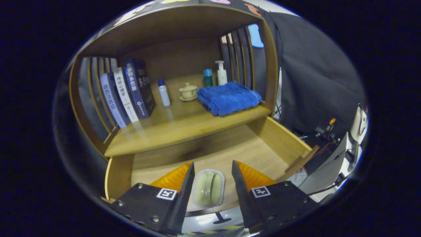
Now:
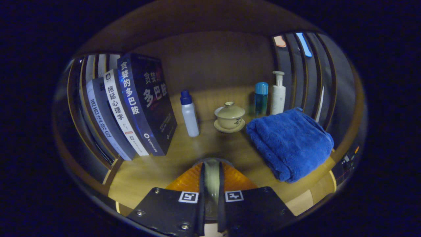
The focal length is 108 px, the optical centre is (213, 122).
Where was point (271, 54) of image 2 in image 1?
[218, 50]
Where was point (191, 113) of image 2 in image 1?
[164, 91]
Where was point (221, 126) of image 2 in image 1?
[183, 98]
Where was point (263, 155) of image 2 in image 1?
[205, 105]
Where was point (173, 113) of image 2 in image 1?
[153, 95]
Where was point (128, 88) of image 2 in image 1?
[131, 76]
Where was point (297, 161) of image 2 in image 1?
[220, 100]
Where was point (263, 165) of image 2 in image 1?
[206, 111]
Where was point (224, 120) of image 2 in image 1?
[184, 93]
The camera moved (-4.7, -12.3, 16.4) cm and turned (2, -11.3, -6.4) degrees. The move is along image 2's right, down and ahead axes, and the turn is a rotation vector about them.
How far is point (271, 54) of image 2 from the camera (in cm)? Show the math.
Same point in image 1: (218, 50)
Lens distortion: too large to triangulate
Depth by eye ≈ 26.7 cm
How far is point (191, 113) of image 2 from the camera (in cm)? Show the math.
Same point in image 1: (164, 91)
Lens distortion: too large to triangulate
Depth by eye ≈ 25.7 cm
